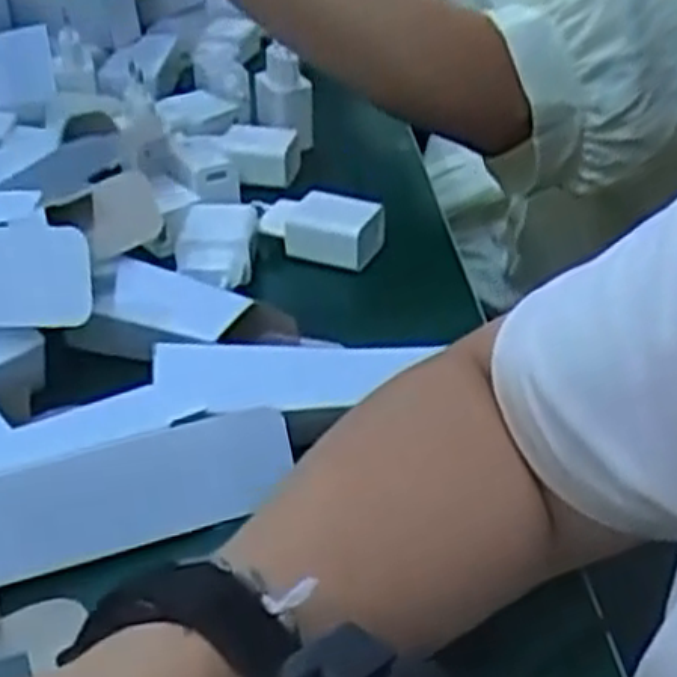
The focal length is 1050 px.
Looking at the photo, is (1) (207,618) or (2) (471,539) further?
(2) (471,539)

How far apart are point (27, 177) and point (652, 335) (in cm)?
38.2

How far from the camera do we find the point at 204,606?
9.52 inches

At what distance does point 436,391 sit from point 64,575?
0.154 m

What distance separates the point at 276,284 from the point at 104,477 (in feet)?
0.663

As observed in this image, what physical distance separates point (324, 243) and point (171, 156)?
0.391 ft

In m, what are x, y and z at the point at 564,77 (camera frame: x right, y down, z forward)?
(0.130, -0.150, 0.611)

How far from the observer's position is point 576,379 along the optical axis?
0.304m

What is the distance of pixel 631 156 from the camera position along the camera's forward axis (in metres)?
0.636

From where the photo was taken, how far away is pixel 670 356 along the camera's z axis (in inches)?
10.77

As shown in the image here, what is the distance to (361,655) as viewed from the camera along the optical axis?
0.775 feet

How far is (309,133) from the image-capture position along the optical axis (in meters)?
0.710

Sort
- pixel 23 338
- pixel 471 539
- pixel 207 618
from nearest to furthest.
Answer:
1. pixel 207 618
2. pixel 471 539
3. pixel 23 338

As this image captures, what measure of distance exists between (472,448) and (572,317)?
0.055 m

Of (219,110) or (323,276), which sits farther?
(219,110)

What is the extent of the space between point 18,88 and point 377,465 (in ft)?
2.062

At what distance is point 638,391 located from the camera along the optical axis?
28.3 cm

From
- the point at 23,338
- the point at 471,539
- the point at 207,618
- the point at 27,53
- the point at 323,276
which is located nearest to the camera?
the point at 207,618

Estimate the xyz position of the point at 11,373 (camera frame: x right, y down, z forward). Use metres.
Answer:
(-0.141, 0.015, 0.454)

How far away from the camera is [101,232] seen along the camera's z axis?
1.680ft

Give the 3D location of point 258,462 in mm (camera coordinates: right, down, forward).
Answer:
(-32, 50, 425)

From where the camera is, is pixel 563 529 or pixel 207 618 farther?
pixel 563 529

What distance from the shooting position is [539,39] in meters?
0.602
